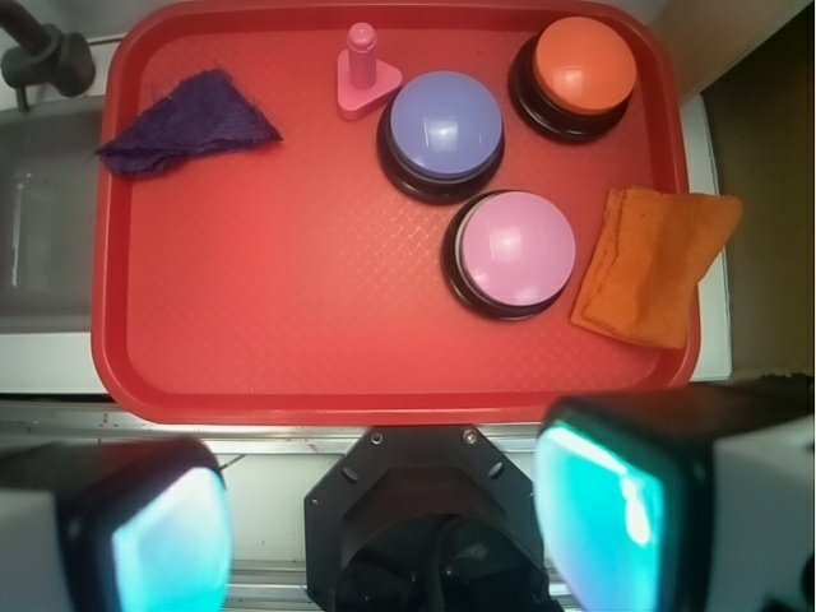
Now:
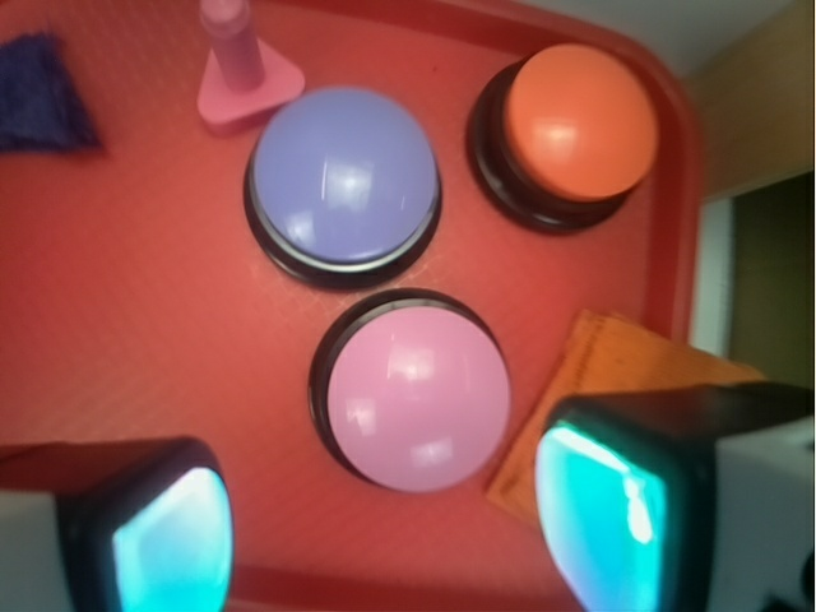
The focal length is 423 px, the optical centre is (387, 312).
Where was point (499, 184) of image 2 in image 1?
[538, 116]
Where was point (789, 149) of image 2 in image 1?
[722, 53]
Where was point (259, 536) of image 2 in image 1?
[426, 370]
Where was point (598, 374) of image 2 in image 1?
[629, 226]
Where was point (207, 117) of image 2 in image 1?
[346, 108]
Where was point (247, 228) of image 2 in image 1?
[381, 175]
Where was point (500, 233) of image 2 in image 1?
[545, 149]
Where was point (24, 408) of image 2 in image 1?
[258, 314]
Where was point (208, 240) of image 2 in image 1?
[358, 187]
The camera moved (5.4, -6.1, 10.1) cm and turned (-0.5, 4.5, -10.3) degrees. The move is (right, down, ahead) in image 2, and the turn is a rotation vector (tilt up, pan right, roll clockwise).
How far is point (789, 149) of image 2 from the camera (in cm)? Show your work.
Same point in image 1: (722, 53)
Lens distortion: too large to triangulate
Depth by eye ~ 15.4 cm
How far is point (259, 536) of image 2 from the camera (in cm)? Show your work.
Same point in image 1: (426, 370)
Lens distortion: small
With the camera's turn undone = (426, 370) rotated by (0.5, -4.5, 10.3) degrees = (382, 369)
Disparity in y = 369 - 536 = -167 px
Pixels from centre = 369 - 312 = 57 px
Depth = (focal length * move down - pixels from centre * move ahead) / disparity = (423 * (-6.1) - 57 * 10.1) / (-167) = (-2580.3 - 575.7) / (-167) = -3156 / (-167) = 18.9 cm
